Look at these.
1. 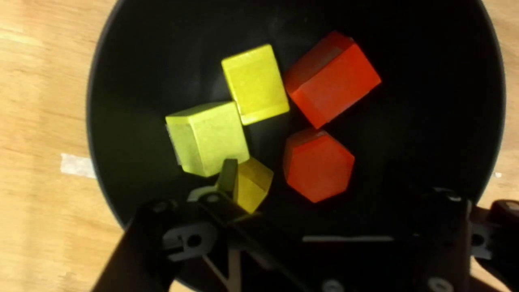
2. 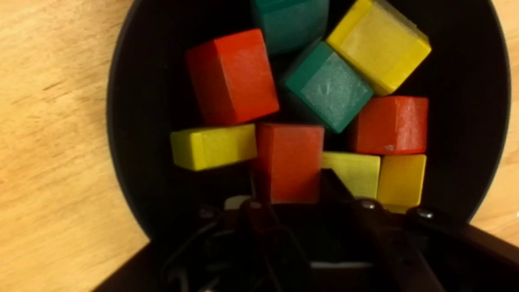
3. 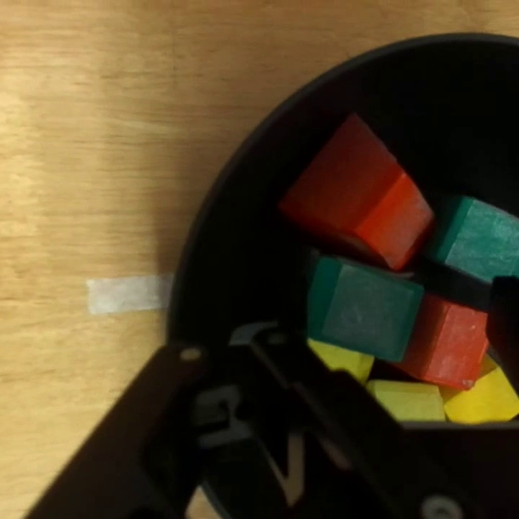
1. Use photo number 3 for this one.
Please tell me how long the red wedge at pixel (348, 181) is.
about 4.4 cm
